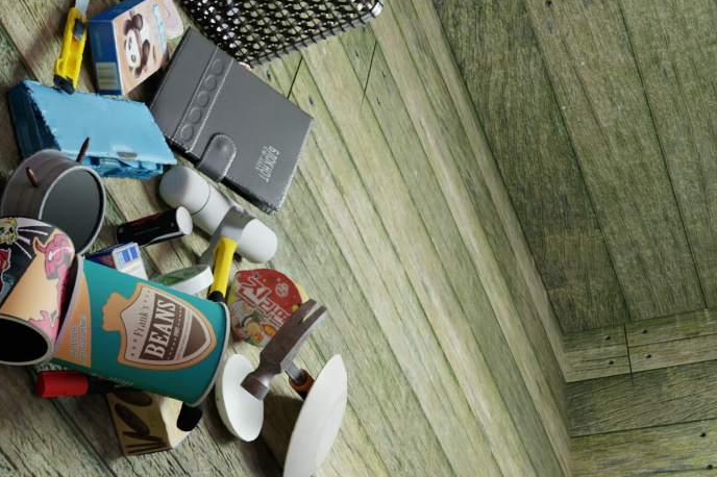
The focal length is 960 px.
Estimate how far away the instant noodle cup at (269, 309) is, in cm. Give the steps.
Opposite edges: (227, 299), (307, 299)
Actual size across the view ≈ 10.6 cm
Apparent size = 307 - 227 = 80 px
Distance from the camera = focal length * actual size / apparent size = 960 * 10.6 / 80 = 127.2 cm
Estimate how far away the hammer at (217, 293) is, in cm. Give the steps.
Opposite edges: (238, 207), (179, 429)
Actual size across the view ≈ 24.9 cm
Apparent size = sqrt((238 - 179)^2 + (429 - 207)^2) = 230 px
Distance from the camera = focal length * actual size / apparent size = 960 * 24.9 / 230 = 103.9 cm
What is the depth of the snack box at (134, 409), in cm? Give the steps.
Opposite edges: (102, 249), (154, 453)
Actual size across the view ≈ 21.2 cm
Apparent size = sqrt((154 - 102)^2 + (453 - 249)^2) = 211 px
Distance from the camera = focal length * actual size / apparent size = 960 * 21.2 / 211 = 96.5 cm
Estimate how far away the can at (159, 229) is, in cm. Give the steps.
Opposite edges: (116, 238), (192, 219)
Actual size across the view ≈ 8.4 cm
Apparent size = sqrt((192 - 116)^2 + (238 - 219)^2) = 78 px
Distance from the camera = focal length * actual size / apparent size = 960 * 8.4 / 78 = 103.4 cm
